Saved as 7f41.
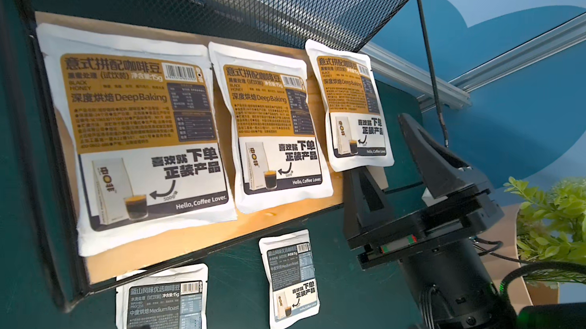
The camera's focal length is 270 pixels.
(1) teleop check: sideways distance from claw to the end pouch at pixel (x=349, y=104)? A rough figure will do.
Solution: It's 7 cm to the right.
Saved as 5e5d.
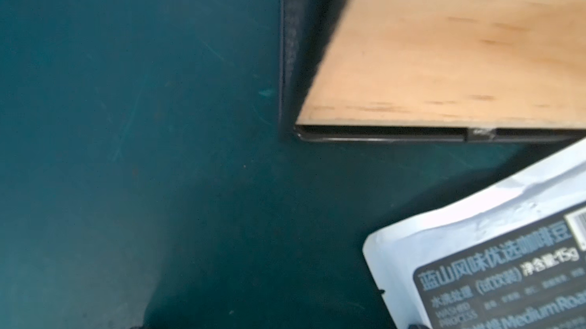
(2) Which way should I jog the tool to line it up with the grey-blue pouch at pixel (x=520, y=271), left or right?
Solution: Right, judging by the image.
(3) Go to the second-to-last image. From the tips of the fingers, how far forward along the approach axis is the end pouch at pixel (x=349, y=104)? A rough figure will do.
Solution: About 21 cm, forward only.
